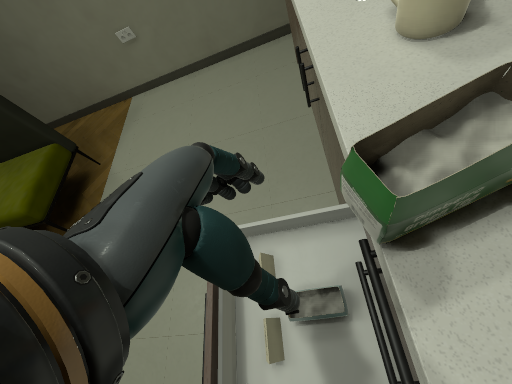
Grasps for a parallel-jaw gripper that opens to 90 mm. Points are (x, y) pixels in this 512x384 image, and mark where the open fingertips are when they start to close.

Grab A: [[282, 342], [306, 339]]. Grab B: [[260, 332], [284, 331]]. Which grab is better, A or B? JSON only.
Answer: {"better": "B", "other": "misses"}

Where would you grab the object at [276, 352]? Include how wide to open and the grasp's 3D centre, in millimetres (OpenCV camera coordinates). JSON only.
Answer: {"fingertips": [[260, 338], [285, 332]], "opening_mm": 65, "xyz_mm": [41, 350, 560]}

